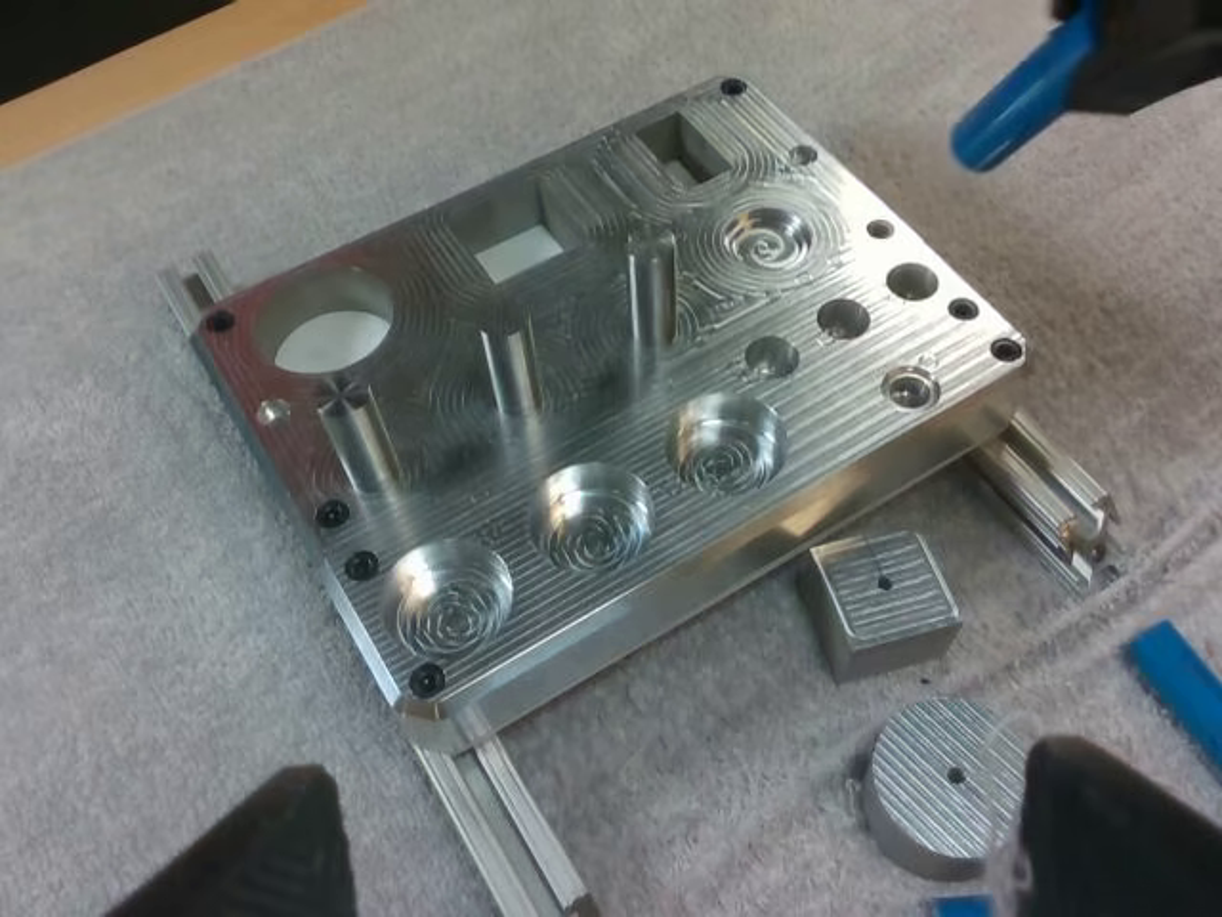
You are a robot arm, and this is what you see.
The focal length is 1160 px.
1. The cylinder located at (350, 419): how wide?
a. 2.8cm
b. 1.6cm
b
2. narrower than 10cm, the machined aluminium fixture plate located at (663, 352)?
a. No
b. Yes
a
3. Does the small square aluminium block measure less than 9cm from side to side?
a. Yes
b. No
a
